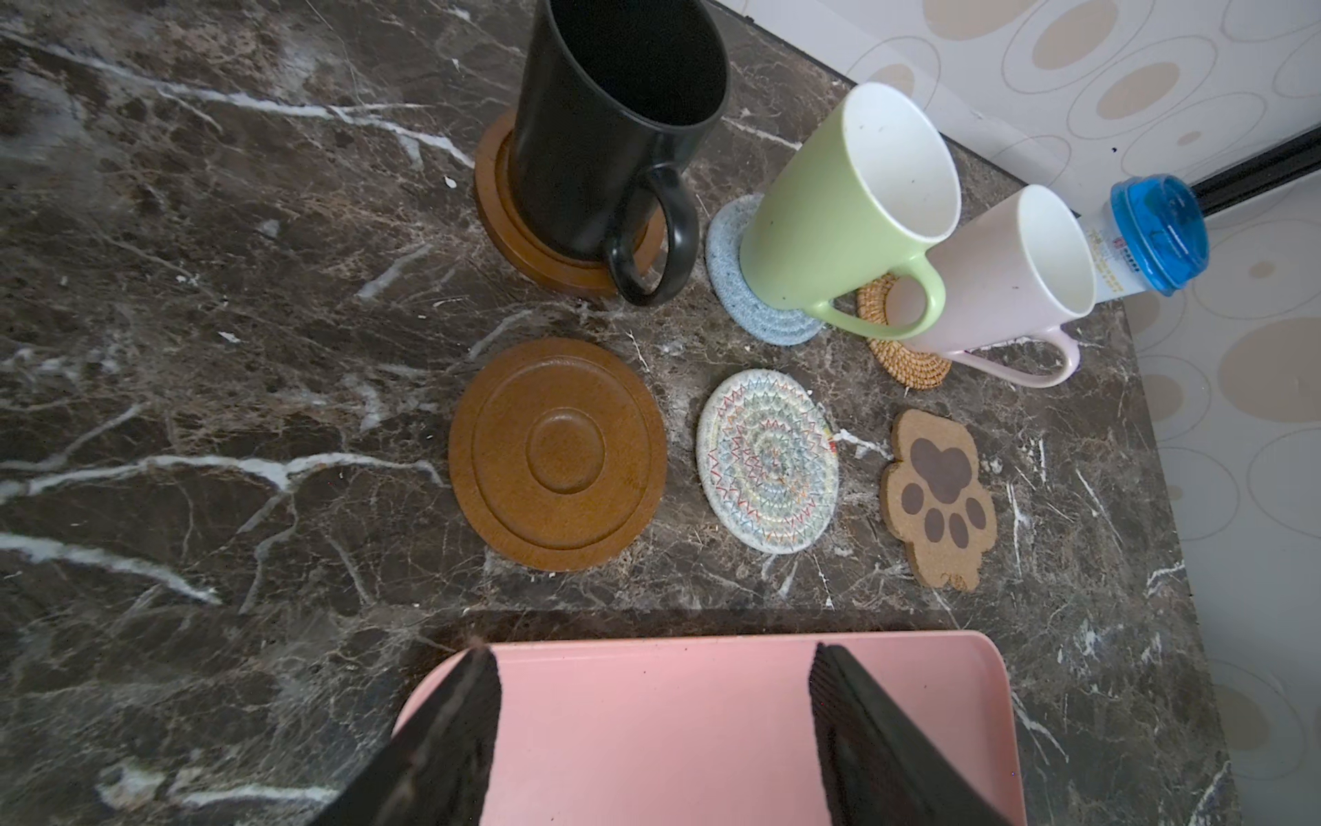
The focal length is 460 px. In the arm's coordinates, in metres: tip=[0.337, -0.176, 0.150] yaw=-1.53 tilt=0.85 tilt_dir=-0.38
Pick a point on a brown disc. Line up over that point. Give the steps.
Brown disc: pixel (557, 431)
Spot straight below the gripper: (526, 610)
Gap right in the picture ≈ 0.007 m
Gap up in the picture ≈ 0.079 m
Picture right, in the arm's axes = (cos(yaw), sin(yaw)) = (cos(-1.53), sin(-1.53)) = (0.041, -0.999)
Picture up, in the arm's axes = (-sin(yaw), cos(yaw)) = (0.999, 0.041)
Move = gap right · picture right + gap up · picture up = 0.007 · (0.041, -0.999) + 0.079 · (0.999, 0.041) = (0.079, -0.004) m
Goal = tip + move = (0.337, -0.176) + (0.079, -0.004) = (0.416, -0.180) m
Distance to move = √(0.079² + (-0.004)²) = 0.079 m
Already lined up (within 0.02 m)? 0.079 ≥ 0.02, so no
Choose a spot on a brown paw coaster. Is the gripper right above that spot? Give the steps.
Brown paw coaster: pixel (938, 509)
Spot straight below the gripper: (526, 610)
Gap right in the picture ≈ 0.288 m
Gap up in the picture ≈ 0.054 m
Picture right, in the arm's axes = (cos(yaw), sin(yaw)) = (cos(-1.53), sin(-1.53)) = (0.041, -0.999)
Picture up, in the arm's axes = (-sin(yaw), cos(yaw)) = (0.999, 0.041)
Move = gap right · picture right + gap up · picture up = 0.288 · (0.041, -0.999) + 0.054 · (0.999, 0.041) = (0.066, -0.285) m
Goal = tip + move = (0.337, -0.176) + (0.066, -0.285) = (0.403, -0.461) m
Distance to move = √(0.066² + (-0.285)²) = 0.293 m
Lined up (within 0.02 m)? 0.293 ≥ 0.02, so no
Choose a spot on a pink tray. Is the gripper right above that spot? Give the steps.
Pink tray: pixel (644, 729)
Spot straight below the gripper: (526, 610)
Gap right in the picture ≈ 0.060 m
Gap up in the picture ≈ -0.052 m
Picture right, in the arm's axes = (cos(yaw), sin(yaw)) = (cos(-1.53), sin(-1.53)) = (0.041, -0.999)
Picture up, in the arm's axes = (-sin(yaw), cos(yaw)) = (0.999, 0.041)
Move = gap right · picture right + gap up · picture up = 0.060 · (0.041, -0.999) + (-0.052) · (0.999, 0.041) = (-0.049, -0.062) m
Goal = tip + move = (0.337, -0.176) + (-0.049, -0.062) = (0.288, -0.238) m
Distance to move = √((-0.049)² + (-0.062)²) = 0.079 m
Lined up (within 0.02 m)? 0.079 ≥ 0.02, so no
